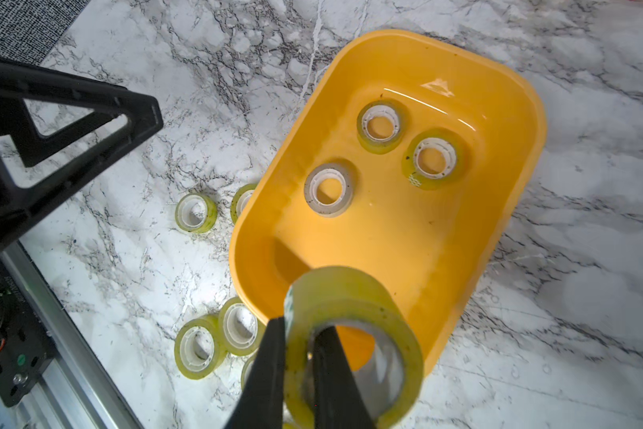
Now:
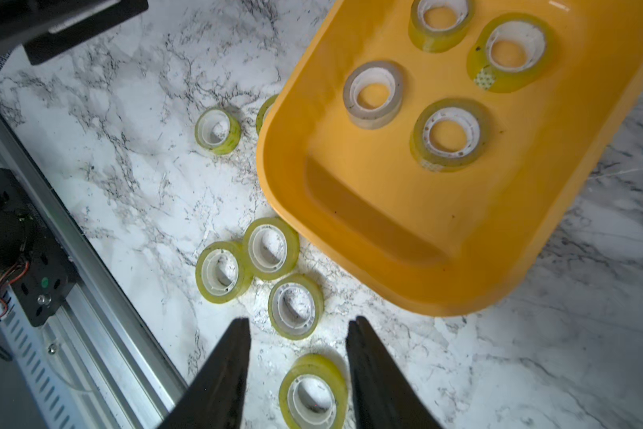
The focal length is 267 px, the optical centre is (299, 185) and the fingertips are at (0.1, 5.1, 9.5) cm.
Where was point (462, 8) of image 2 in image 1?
[396, 122]
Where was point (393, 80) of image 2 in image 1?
[344, 180]
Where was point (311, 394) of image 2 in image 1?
out of view
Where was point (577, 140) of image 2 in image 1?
[481, 232]
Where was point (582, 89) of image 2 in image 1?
[483, 195]
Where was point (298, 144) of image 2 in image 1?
[267, 232]
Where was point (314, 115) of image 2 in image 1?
[281, 205]
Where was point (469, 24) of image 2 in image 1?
[401, 136]
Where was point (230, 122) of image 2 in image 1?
[207, 205]
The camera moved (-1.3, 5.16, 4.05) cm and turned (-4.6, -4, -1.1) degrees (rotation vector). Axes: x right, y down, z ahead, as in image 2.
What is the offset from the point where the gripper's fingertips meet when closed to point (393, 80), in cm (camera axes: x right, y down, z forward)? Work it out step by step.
Same point in image 1: (344, 180)
Lens distortion: small, but non-square pixels can throw off triangulation
Depth by eye ≈ 20.9 cm
Right of the camera ≈ 7.4 cm
Down from the camera ≈ -7.7 cm
From the fingertips = (right, down, depth) - fingertips = (7.4, -7.7, 20.9) - (0.1, 5.1, 9.5) = (7.3, -12.8, 11.4) cm
Would closing now pinch that exact spot? no
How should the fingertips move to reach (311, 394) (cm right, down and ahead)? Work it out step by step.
Same point in image 1: out of view, so can't triangulate
Depth by eye ≈ 21.0 cm
Right of the camera ≈ 0.9 cm
Down from the camera ≈ 15.3 cm
From the fingertips = (right, down, depth) - fingertips = (0.9, 15.3, 21.0) - (0.1, 5.1, 9.5) = (0.8, 10.2, 11.5) cm
Would closing now pinch that exact spot? no
